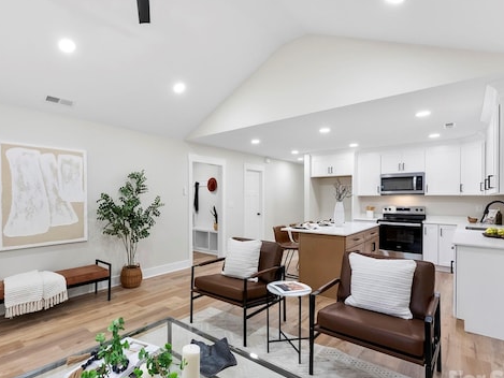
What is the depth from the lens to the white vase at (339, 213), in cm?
433.6
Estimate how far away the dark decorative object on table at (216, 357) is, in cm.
178.5
